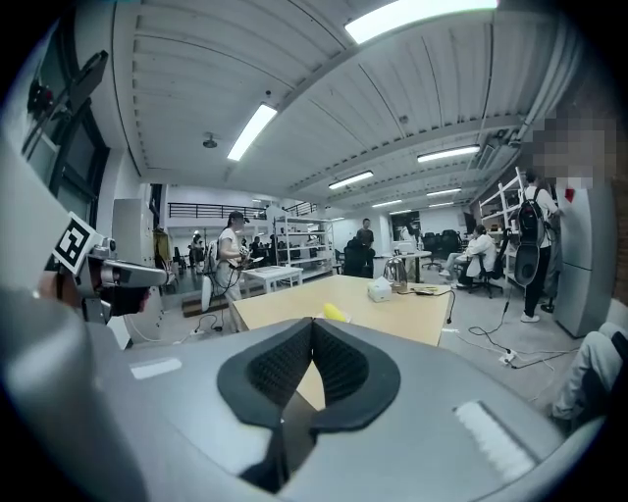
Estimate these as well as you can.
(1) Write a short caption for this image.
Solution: A gripper's view of a wooden table in a busy indoor workspace.
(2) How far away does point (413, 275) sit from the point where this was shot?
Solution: 293.5 cm.
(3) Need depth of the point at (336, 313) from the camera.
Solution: 56.4 cm.
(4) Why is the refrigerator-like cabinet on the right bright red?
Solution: It isn't bright red; the tall cabinet on the right is grey.
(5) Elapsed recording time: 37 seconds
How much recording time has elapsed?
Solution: 37 seconds
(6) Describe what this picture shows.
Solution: A gripper with dark jaws faces a light wooden table holding a small yellow object, a white box-like item and a kettle, in a large workspace with several people, shelves and ceiling lights.
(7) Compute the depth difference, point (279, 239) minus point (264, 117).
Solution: 295.1 cm.
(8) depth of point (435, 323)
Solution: 41.9 cm.
